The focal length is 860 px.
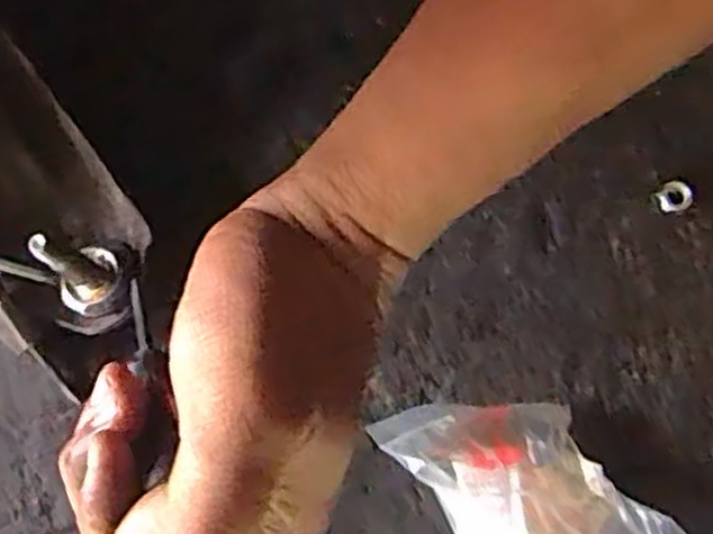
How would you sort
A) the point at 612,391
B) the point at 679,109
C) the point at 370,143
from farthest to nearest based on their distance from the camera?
the point at 679,109 → the point at 612,391 → the point at 370,143

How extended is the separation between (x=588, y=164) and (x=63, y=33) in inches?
13.46

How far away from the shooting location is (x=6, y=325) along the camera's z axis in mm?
454

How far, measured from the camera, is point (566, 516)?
444 mm

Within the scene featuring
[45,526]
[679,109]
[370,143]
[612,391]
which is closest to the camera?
[370,143]

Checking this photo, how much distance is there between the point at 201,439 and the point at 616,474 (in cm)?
32.6

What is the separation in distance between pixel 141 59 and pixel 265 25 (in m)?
0.09

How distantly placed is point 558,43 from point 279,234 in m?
0.09

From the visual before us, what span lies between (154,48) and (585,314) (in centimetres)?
31.3

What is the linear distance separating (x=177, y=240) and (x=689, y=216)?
1.012 ft

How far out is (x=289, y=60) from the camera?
0.54 metres

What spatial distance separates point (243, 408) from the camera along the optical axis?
8.27 inches

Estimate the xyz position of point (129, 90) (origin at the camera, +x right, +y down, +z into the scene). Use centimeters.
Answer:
(-14.9, -11.6, 54.4)

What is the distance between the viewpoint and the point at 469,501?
0.47 m

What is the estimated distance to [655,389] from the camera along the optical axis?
503 millimetres

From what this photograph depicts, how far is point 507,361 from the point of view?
50.0 centimetres

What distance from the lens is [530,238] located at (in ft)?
1.71

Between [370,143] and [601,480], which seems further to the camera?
[601,480]

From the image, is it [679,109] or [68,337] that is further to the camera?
[679,109]

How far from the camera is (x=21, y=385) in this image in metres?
0.47

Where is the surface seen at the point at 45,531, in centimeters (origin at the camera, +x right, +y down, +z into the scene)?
(-17.0, 14.4, 45.2)

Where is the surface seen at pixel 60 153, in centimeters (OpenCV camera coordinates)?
(-17.3, -6.6, 47.9)
